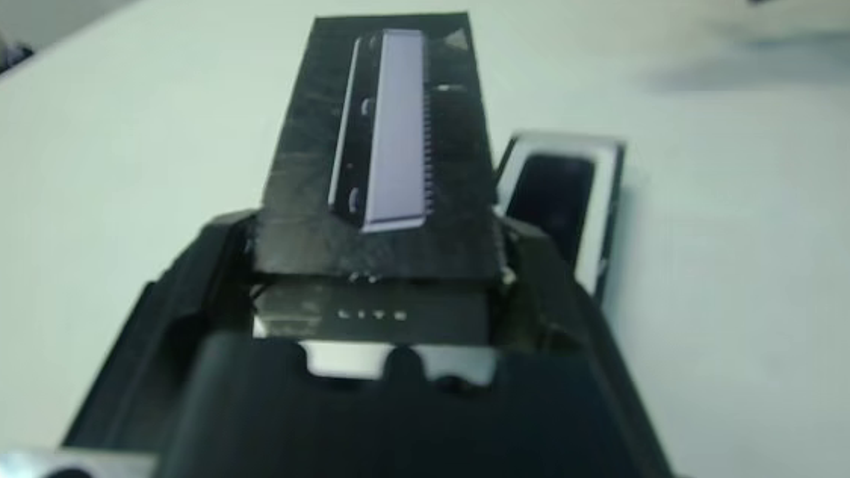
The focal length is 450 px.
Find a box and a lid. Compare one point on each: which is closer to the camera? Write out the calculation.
Box: at (605, 221), depth ≈ 17.7 cm
Lid: at (395, 147), depth ≈ 11.2 cm
Depths: 11.2 < 17.7
Answer: lid
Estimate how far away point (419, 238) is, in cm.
9.6
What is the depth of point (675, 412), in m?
0.148
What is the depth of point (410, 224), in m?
0.098
